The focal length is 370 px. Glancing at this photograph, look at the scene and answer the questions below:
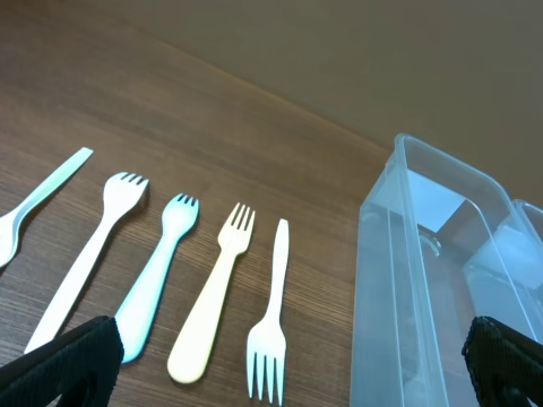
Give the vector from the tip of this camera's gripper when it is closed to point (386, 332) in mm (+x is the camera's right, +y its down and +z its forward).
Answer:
(68, 49, 134)

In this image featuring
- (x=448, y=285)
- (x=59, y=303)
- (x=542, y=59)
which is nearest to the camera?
(x=59, y=303)

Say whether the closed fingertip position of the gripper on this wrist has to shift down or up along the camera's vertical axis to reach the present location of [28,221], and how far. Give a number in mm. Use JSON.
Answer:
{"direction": "up", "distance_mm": 22}

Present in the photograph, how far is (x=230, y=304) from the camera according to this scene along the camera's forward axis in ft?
0.88

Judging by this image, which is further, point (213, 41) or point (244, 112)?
point (213, 41)

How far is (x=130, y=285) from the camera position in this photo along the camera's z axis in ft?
0.82

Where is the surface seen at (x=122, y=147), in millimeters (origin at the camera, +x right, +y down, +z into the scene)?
(-138, -52, 351)

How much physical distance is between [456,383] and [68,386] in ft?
0.99

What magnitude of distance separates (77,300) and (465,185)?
37.6 centimetres

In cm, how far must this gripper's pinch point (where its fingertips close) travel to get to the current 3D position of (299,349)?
17.8

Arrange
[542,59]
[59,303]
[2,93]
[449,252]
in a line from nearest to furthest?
1. [59,303]
2. [2,93]
3. [449,252]
4. [542,59]

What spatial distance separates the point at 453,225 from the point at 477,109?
0.736 ft

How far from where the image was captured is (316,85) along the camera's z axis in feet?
1.85

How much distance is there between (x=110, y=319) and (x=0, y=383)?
0.103ft

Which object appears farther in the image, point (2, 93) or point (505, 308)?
point (2, 93)

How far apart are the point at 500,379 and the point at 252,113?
1.522 feet

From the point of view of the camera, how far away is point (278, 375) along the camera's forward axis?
236 millimetres

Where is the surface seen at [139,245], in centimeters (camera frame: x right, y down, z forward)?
(-9.6, 3.1, 27.6)

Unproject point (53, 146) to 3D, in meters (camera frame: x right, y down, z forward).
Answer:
(-0.182, -0.048, 0.319)

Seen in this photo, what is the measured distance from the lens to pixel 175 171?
0.35m

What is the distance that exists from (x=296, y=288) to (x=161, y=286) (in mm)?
107

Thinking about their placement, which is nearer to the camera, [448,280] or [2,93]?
[2,93]

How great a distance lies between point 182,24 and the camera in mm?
553

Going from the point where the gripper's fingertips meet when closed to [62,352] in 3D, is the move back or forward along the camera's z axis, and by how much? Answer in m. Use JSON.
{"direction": "back", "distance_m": 0.019}

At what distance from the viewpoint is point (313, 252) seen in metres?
0.34

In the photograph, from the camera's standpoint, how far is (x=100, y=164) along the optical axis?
0.32 m

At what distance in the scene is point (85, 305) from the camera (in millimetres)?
229
